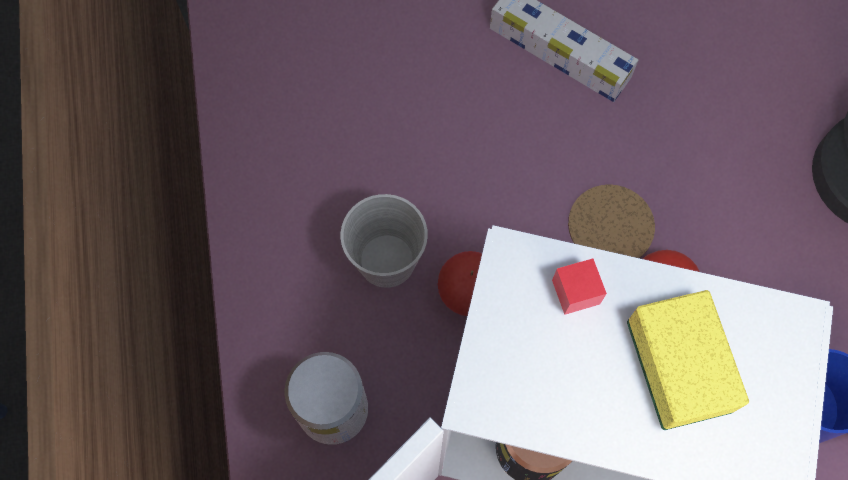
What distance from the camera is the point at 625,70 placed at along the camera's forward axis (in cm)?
110.9

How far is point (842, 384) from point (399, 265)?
478 mm

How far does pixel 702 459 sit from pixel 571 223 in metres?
0.426

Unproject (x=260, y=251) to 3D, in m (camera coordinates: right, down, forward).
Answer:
(-0.182, 0.013, 1.081)

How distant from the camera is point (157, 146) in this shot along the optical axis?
125.7 centimetres

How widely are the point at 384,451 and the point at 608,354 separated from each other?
35.6 centimetres

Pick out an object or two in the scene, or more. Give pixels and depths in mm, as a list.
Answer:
- sponge [686, 360]: 687 mm
- box [564, 45]: 1120 mm

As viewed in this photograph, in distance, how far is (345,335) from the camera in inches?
41.26

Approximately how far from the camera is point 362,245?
106.9cm

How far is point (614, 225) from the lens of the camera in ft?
3.566

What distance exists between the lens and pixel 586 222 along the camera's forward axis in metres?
1.088

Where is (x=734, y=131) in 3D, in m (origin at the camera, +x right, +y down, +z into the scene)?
(0.362, -0.126, 1.131)

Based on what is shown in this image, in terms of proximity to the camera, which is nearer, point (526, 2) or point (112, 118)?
point (112, 118)

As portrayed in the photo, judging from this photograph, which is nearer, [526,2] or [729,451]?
[729,451]

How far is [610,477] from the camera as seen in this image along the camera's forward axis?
992mm

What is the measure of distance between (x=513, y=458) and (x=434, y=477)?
11.1 centimetres

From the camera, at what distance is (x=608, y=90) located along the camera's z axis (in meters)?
1.128
